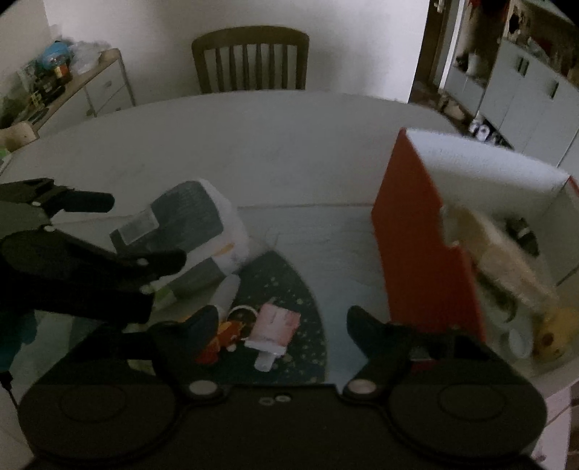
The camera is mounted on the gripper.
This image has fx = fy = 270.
Say how far the dark wooden slat-back chair near (250, 60) is from pixel (234, 145). Give it in meters. Roughly is fine. Leave out the unit. Not visible? Then just say 'n/a'.
Answer: 0.83
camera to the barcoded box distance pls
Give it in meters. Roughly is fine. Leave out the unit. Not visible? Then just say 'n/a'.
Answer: n/a
Pixel (446, 124) nearer to the lens than pixel (186, 88)? (yes/no)
Answer: yes
